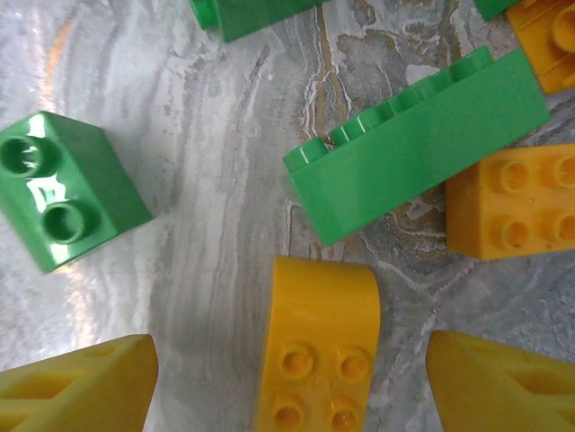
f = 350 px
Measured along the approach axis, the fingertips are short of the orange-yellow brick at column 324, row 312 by 8 mm.
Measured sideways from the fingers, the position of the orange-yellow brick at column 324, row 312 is 9 mm to the right.
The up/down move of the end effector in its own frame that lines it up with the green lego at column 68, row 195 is 43 mm up.
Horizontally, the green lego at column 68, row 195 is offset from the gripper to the left.
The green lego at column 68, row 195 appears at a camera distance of 78 mm.
